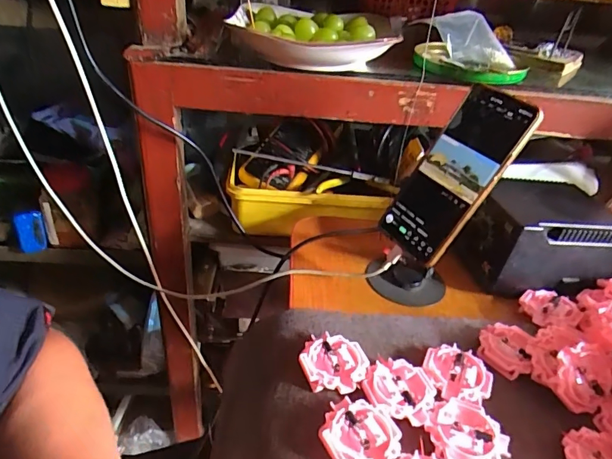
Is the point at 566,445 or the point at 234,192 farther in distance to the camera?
the point at 234,192

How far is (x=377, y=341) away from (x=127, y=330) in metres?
0.73

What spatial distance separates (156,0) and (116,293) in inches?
26.33

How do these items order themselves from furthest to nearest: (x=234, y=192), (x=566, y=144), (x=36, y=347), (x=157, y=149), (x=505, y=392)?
(x=566, y=144) > (x=234, y=192) > (x=157, y=149) > (x=505, y=392) > (x=36, y=347)

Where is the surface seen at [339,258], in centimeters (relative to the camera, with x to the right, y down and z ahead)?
(3.7, 3.2, 51.5)

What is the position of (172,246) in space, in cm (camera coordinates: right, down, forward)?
(-18.3, 2.4, 60.8)

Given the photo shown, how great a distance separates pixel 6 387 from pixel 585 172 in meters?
0.65

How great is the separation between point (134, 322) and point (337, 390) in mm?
737

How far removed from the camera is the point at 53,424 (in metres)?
0.27

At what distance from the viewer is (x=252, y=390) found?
1.200ft

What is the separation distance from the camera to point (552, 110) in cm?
53.0

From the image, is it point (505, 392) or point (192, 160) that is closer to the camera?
point (505, 392)

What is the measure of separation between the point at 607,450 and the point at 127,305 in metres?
0.86

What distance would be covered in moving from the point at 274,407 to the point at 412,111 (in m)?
0.35

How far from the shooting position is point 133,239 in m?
0.76

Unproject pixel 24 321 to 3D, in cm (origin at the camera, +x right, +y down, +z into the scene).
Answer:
(-20.2, 6.6, 31.3)

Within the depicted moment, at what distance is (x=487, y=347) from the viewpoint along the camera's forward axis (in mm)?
400

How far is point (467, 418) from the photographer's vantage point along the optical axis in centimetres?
33.8

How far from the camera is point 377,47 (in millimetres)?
456

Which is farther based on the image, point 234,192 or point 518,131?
point 234,192

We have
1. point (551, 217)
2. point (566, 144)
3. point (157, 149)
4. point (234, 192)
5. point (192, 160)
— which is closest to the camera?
point (551, 217)

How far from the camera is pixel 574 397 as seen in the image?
360 mm

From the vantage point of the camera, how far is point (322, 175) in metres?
0.67
